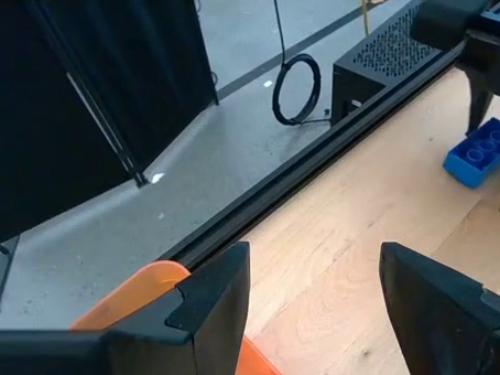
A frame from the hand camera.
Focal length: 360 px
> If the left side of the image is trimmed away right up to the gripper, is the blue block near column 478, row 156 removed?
no
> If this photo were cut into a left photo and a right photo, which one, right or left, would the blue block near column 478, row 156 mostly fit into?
right
